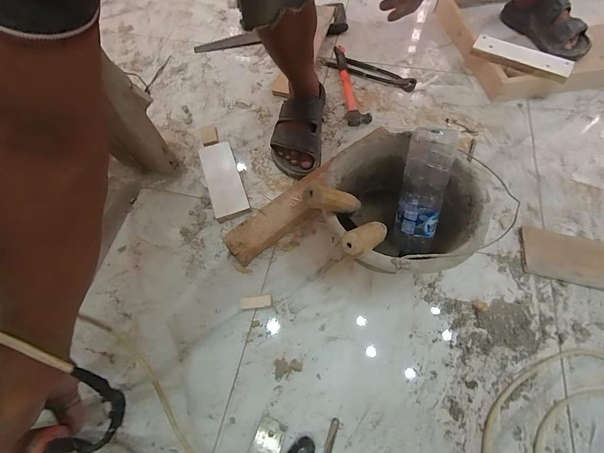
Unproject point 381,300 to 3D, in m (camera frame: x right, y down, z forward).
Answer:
(0.141, 0.131, 0.513)

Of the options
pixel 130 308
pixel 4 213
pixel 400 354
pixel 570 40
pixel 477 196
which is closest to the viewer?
pixel 4 213

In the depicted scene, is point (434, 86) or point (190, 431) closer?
point (190, 431)

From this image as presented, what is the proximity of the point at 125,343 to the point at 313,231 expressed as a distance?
386 millimetres

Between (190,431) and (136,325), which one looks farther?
(136,325)

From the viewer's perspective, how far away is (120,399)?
31.1cm

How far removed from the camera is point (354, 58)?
79.9 cm

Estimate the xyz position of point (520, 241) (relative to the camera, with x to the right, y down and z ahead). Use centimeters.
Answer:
(40.9, 2.8, 54.1)

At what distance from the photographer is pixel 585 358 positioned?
0.454 m

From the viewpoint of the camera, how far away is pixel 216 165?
636mm

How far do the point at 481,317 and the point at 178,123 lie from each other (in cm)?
76.8

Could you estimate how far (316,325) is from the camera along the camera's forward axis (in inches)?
19.69

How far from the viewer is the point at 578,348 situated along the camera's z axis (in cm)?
46.1

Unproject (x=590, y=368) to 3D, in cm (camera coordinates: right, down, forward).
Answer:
(45.0, 22.1, 44.9)

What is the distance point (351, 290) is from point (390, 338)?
0.335 feet

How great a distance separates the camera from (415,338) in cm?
48.2

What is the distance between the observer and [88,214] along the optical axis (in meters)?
0.266

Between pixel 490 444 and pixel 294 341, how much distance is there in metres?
0.317

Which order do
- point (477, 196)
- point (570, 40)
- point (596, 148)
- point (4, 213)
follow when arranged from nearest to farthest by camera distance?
1. point (4, 213)
2. point (477, 196)
3. point (596, 148)
4. point (570, 40)

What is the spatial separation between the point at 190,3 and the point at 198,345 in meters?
1.004

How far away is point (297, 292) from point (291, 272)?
0.122 ft

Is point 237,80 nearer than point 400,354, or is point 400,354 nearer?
point 400,354

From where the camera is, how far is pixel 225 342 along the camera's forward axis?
1.617ft
